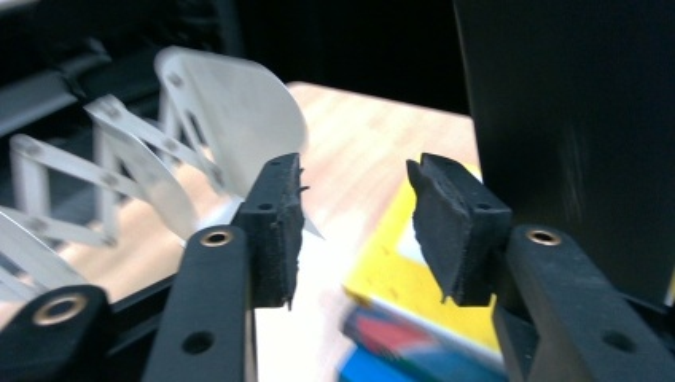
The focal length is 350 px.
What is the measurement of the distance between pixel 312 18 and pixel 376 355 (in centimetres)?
133.8

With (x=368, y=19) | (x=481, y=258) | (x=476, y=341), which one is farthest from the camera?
(x=368, y=19)

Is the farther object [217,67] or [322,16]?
[322,16]

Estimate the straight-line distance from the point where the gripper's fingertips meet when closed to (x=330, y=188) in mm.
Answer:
292

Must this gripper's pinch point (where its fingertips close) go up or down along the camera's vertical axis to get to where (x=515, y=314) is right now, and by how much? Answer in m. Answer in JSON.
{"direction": "down", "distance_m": 0.024}

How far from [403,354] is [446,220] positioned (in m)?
0.157

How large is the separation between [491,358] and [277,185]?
0.179 metres

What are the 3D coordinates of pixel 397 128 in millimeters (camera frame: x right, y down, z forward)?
(83, -88, 482)

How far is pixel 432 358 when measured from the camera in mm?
209

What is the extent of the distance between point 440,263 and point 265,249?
0.150 feet

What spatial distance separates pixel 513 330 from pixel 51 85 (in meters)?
1.997

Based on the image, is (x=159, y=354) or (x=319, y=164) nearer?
(x=159, y=354)

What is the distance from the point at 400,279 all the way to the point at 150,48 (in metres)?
1.793

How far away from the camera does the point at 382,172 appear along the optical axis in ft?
1.362

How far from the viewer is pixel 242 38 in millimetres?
1403

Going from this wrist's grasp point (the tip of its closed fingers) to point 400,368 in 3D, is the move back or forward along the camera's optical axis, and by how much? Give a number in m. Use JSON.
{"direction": "forward", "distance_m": 0.105}

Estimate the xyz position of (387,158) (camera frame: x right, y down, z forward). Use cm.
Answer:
(6.3, -4.2, 43.5)

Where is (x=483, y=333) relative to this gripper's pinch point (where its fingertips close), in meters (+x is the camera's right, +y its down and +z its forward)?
(0.077, 0.083, 0.093)

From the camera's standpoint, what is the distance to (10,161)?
1.607 meters

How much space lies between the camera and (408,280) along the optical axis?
0.770ft

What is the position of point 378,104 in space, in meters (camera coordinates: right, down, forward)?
(0.062, -0.134, 0.533)

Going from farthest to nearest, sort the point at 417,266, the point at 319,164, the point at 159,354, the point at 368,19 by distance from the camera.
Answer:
the point at 368,19 → the point at 319,164 → the point at 417,266 → the point at 159,354

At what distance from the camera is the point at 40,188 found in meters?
0.258

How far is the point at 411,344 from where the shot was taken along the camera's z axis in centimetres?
21.5

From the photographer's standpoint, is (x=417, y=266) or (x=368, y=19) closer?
(x=417, y=266)

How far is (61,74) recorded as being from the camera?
4.992 feet

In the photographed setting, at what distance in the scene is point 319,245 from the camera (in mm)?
342
